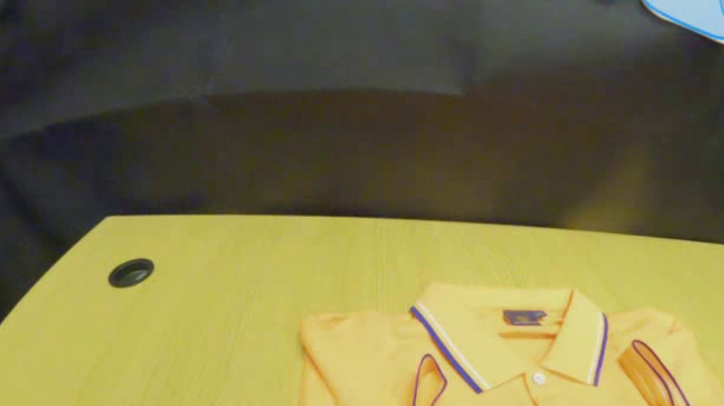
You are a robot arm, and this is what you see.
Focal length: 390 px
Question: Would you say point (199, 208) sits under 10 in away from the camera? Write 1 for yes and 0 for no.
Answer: 0

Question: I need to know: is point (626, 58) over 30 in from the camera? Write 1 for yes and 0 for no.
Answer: 0

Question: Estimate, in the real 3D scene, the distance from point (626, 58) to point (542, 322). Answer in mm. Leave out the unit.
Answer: 400

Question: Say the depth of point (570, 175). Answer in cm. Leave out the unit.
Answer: 44.5

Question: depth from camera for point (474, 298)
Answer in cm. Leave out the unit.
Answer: 30.8

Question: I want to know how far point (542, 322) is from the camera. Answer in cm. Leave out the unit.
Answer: 27.8

